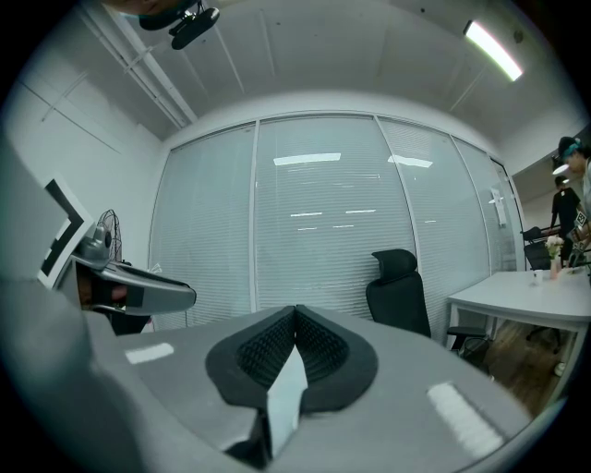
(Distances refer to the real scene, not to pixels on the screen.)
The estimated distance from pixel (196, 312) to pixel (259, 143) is 56 inches.
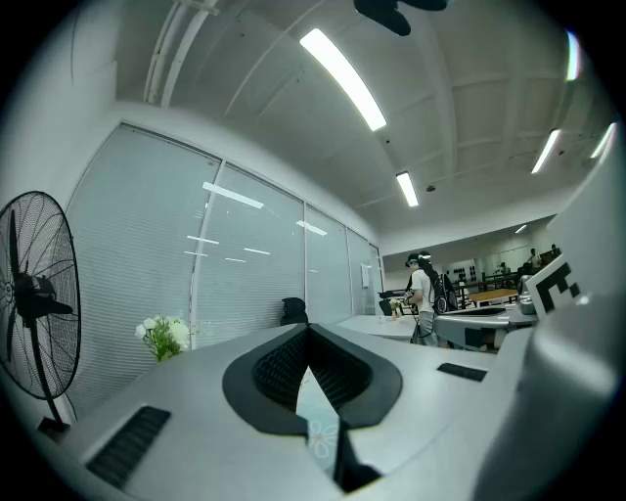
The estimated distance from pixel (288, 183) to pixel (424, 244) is 159 inches.
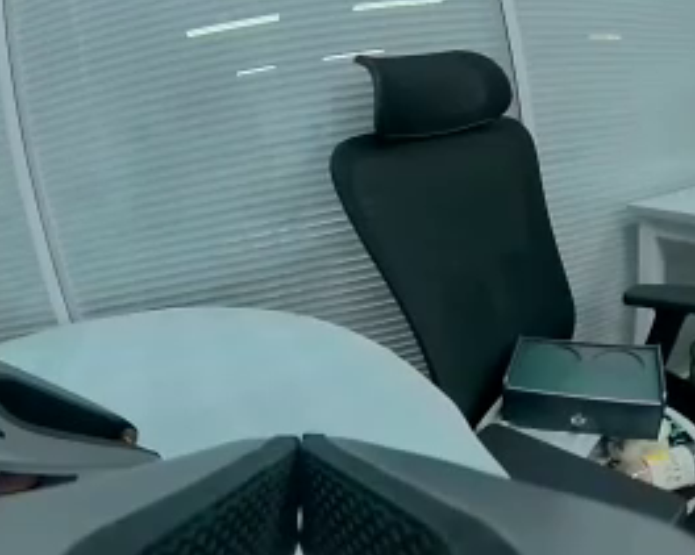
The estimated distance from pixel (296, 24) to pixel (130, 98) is 15 inches.
